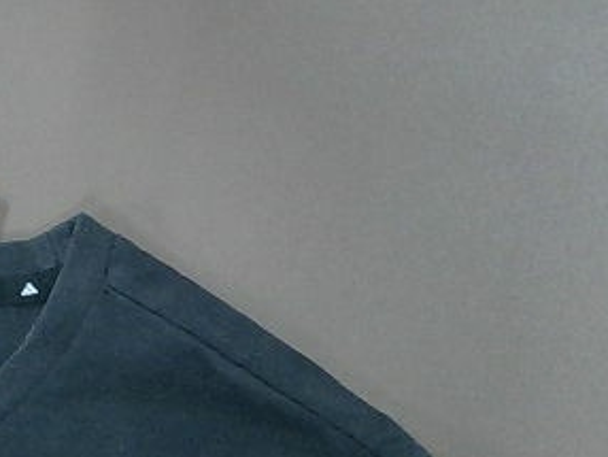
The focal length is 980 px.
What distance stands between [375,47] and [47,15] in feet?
0.416

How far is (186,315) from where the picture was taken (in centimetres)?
33.6

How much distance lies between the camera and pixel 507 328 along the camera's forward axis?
32.9 cm

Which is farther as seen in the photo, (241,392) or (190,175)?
(190,175)

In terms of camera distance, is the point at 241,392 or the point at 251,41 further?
the point at 251,41

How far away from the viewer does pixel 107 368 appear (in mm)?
338

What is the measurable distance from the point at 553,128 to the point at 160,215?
13.9cm

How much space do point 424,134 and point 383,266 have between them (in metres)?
0.048

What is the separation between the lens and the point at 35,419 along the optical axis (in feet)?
1.121

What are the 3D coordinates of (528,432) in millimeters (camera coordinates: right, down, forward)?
(72, 66, 322)

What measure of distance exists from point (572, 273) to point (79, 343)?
16.8 cm

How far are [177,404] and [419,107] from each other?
0.133 metres

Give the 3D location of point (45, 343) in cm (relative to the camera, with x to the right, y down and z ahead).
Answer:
(-9.2, 4.1, 34.2)

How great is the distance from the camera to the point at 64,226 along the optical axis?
0.351 meters

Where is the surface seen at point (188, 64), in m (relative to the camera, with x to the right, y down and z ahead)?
(-0.043, -0.061, 0.363)

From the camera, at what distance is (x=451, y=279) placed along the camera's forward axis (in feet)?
1.099

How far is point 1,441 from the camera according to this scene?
1.119 ft

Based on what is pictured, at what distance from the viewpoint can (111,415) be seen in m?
0.338

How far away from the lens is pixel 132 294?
33.8cm

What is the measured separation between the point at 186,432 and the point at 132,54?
0.142 metres
